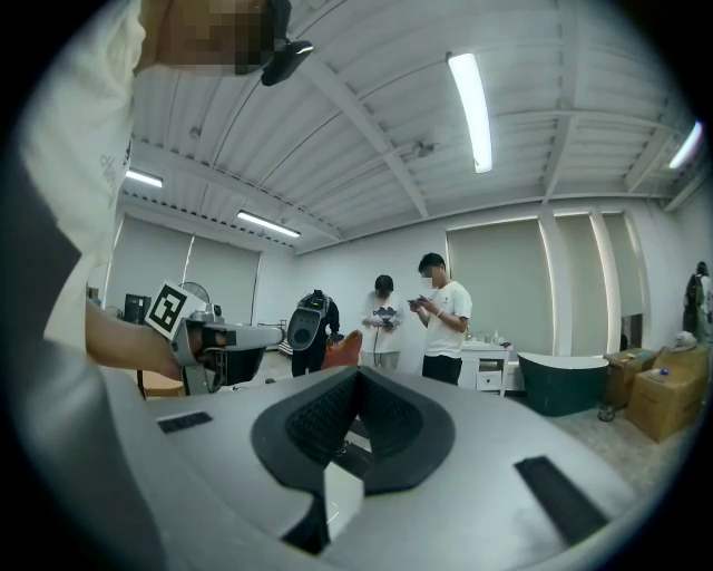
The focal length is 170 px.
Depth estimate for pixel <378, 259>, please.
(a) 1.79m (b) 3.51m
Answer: b
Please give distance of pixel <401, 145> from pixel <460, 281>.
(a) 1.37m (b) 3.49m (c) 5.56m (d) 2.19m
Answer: d
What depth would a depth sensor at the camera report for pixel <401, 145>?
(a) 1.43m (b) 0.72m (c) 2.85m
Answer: a
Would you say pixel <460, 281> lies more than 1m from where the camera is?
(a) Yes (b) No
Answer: a
